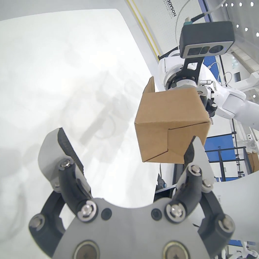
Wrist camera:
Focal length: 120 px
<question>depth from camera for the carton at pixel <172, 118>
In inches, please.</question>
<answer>around 5.0 in</answer>
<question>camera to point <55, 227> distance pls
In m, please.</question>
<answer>around 0.062 m</answer>
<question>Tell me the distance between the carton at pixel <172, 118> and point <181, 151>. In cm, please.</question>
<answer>around 5.0 cm</answer>
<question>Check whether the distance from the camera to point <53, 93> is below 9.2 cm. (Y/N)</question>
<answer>N</answer>
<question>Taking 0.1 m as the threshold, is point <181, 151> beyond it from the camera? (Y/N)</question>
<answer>Y</answer>
